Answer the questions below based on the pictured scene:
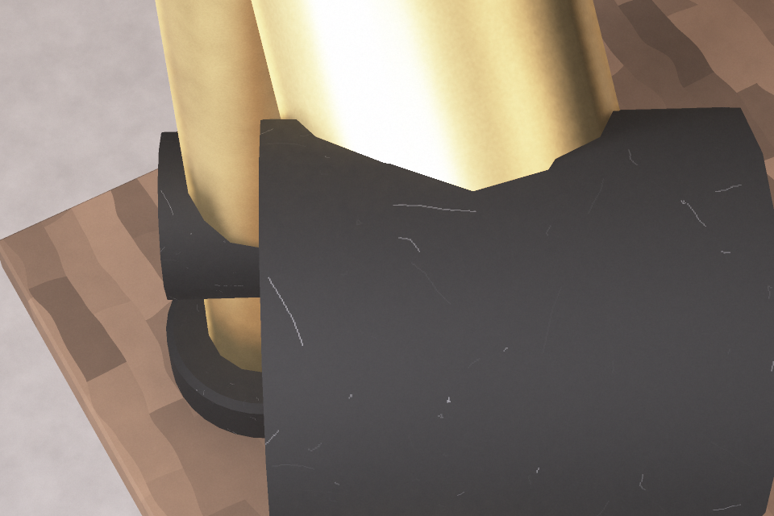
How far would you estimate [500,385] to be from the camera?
30.4 centimetres

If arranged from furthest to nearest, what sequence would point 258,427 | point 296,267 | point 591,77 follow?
1. point 258,427
2. point 591,77
3. point 296,267

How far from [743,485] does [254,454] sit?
2.138 feet

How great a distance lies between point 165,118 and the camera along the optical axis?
221.3 cm

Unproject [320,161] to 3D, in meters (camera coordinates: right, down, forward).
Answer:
(-0.012, -0.017, 0.315)

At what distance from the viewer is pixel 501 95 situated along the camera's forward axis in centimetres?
31.3

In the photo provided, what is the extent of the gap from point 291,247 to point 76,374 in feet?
2.271

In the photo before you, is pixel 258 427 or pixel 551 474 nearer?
pixel 551 474

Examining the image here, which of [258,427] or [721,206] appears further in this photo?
[258,427]

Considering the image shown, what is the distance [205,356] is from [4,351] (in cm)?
113.9

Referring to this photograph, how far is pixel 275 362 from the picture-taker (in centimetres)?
30.1

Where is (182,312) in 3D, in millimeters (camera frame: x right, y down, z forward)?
(-109, 29, 958)

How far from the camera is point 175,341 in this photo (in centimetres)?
94.8

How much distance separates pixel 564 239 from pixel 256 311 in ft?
1.936

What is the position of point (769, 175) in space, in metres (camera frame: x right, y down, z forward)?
(0.225, -0.049, 1.055)

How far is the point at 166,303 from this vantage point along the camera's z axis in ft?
3.287

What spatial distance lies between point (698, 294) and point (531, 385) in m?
0.032

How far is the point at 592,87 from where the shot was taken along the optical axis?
32.5 cm

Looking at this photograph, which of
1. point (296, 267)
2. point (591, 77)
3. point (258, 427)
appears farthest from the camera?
point (258, 427)

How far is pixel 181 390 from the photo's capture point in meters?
0.960

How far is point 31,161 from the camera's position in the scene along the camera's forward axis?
85.60 inches
